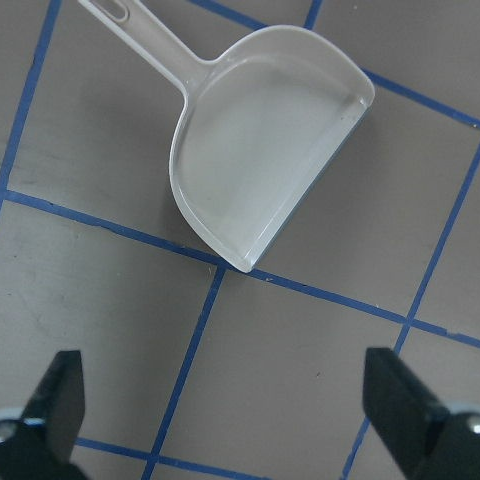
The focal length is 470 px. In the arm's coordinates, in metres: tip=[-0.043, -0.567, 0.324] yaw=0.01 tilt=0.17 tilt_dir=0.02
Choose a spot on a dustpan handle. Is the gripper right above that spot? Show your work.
Dustpan handle: pixel (128, 19)
Spot straight below the gripper: (151, 212)
Error right in the picture ≈ -0.016 m
Error up in the picture ≈ 0.178 m
Picture right, in the arm's axes = (cos(yaw), sin(yaw)) = (cos(0.01), sin(0.01)) = (1.000, 0.010)
Picture up, in the arm's axes = (-sin(yaw), cos(yaw)) = (-0.010, 1.000)
Move = error right * picture right + error up * picture up = -0.016 * (1.000, 0.010) + 0.178 * (-0.010, 1.000) = (-0.018, 0.178) m
Goal = tip + move = (-0.043, -0.567) + (-0.018, 0.178) = (-0.061, -0.389) m
Length of the move = sqrt((-0.018)^2 + 0.178^2) = 0.179 m
Lined up (within 0.02 m)? 0.179 >= 0.02, so no
